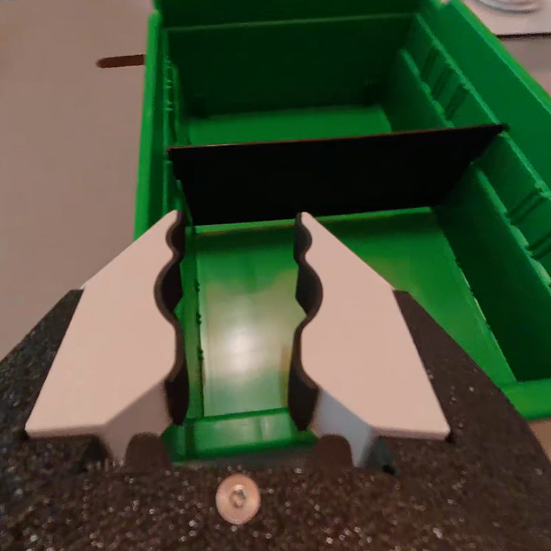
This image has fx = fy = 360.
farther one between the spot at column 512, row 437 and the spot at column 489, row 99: The spot at column 489, row 99.
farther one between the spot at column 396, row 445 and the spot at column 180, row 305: The spot at column 180, row 305.
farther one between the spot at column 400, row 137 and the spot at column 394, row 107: The spot at column 394, row 107.
